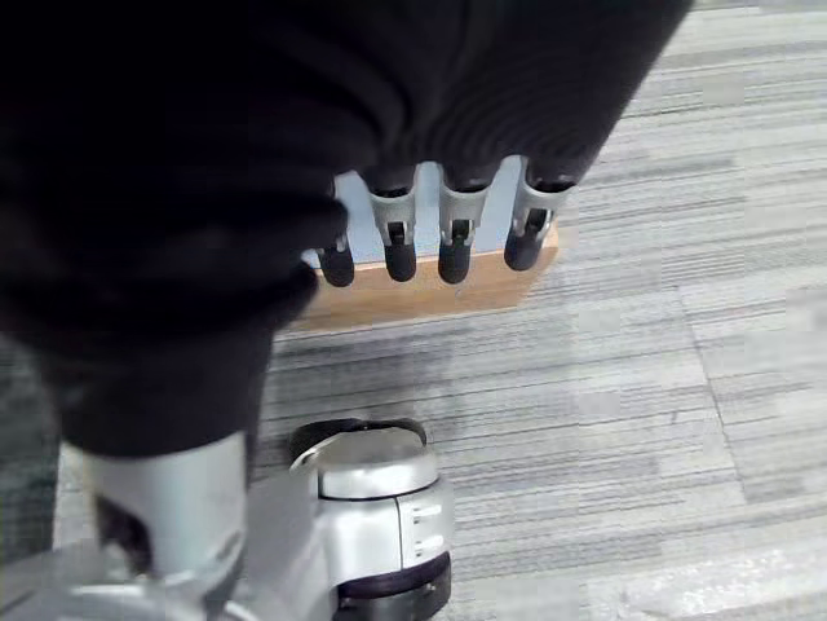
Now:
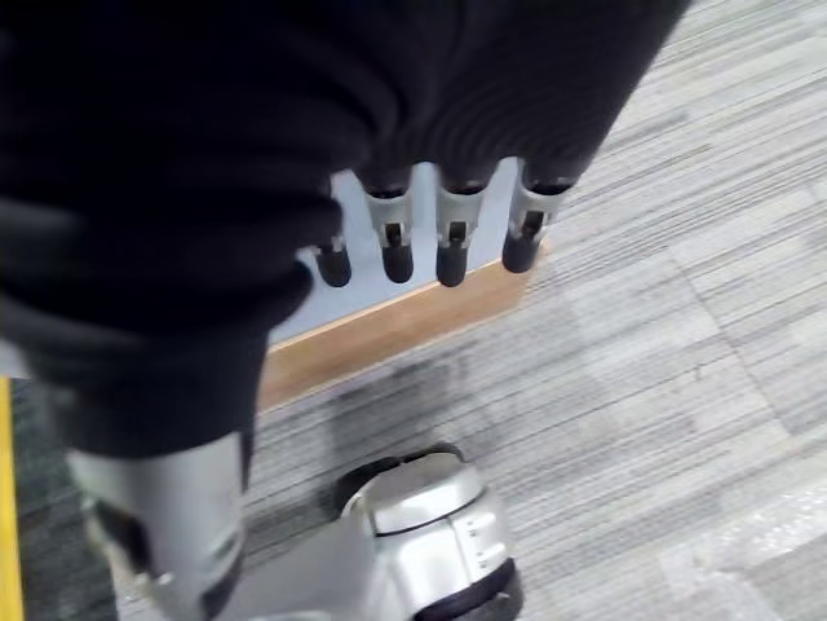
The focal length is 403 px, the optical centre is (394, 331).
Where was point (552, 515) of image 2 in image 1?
[496, 516]
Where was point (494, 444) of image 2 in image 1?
[459, 433]
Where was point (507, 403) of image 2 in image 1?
[482, 397]
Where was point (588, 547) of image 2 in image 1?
[522, 556]
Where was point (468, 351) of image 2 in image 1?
[458, 337]
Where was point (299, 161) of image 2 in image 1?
on the gripper
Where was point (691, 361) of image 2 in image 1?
[671, 404]
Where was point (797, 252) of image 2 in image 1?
[802, 326]
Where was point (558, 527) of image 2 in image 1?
[499, 529]
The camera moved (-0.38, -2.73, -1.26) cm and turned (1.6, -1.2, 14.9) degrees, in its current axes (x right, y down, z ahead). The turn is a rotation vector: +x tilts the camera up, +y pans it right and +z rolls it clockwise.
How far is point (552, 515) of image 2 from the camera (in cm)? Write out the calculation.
In image 1: (496, 516)
Lens distortion: small
With the camera's turn undone = (496, 516) rotated by (-1.6, 1.2, -14.9) degrees = (553, 497)
Shift in y = 497 - 515 = -18 px
Pixels from centre = 497 - 331 = 166 px
Depth = (focal length * move down - pixels from centre * move ahead) / shift = (403 * (-2.73) - 166 * (-1.26)) / (-18) = (-1100.19 - (-209.16)) / (-18) = -891.03 / (-18) = 49.5 cm
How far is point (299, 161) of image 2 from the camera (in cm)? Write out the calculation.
In image 1: it moves with the camera, so can't triangulate
Depth by eye ~ 5.9 cm
